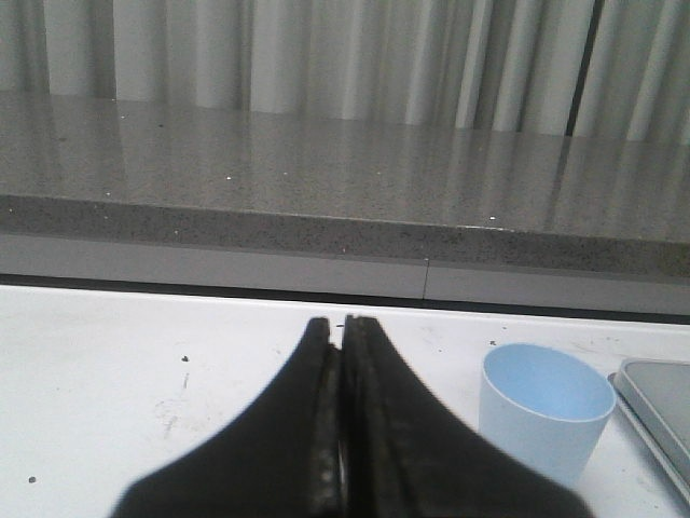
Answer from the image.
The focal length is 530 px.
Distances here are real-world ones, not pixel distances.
The distance separating point x=471, y=249 and point x=625, y=245 is roughly fifteen centimetres.
The depth at point x=471, y=249 is fifty-four centimetres.
The 3D distance between point x=183, y=395 and point x=84, y=400 comes to seven centimetres.
